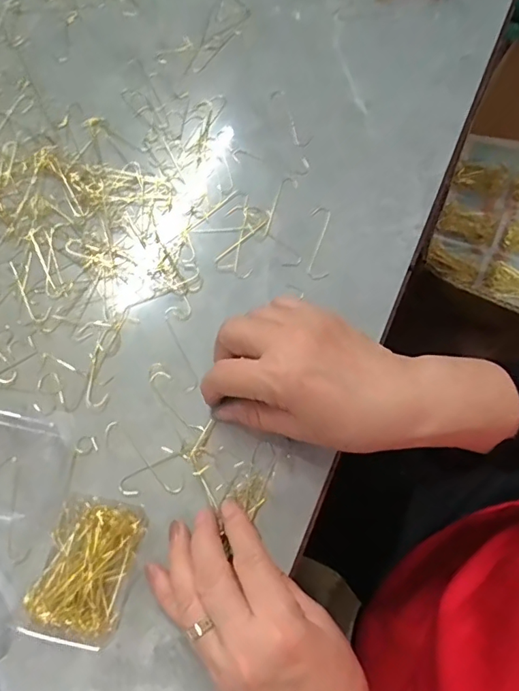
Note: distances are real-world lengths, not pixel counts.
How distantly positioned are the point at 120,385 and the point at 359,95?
0.323m

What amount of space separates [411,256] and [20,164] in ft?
1.048

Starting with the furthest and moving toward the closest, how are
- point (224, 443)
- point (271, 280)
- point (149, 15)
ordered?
1. point (149, 15)
2. point (271, 280)
3. point (224, 443)

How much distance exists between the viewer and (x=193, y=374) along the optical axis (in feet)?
1.130

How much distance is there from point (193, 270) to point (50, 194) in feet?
0.436

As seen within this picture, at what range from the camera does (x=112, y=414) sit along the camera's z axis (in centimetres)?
33.2

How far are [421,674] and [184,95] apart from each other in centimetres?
47.0

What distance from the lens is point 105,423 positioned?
32.9 centimetres

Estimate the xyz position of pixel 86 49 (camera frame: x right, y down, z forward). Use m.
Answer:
(-0.158, -0.271, 0.458)

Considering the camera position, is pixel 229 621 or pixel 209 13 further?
pixel 209 13

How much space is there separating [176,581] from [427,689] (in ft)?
0.518

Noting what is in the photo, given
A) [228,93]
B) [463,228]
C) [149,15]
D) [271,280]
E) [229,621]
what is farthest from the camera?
[463,228]

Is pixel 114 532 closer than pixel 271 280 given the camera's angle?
Yes

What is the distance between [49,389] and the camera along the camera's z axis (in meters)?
0.335

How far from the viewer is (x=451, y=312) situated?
19.17 inches

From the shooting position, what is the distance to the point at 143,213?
38.7cm

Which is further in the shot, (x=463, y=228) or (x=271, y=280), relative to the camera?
(x=463, y=228)

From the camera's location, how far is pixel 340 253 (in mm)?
373

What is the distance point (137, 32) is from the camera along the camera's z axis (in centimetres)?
47.1

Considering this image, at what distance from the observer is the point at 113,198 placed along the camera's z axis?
1.285 feet

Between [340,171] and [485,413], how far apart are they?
231 millimetres

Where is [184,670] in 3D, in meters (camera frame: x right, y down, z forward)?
(-0.042, 0.182, 0.280)

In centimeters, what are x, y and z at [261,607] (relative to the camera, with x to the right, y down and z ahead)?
(0.1, 12.9, 24.7)
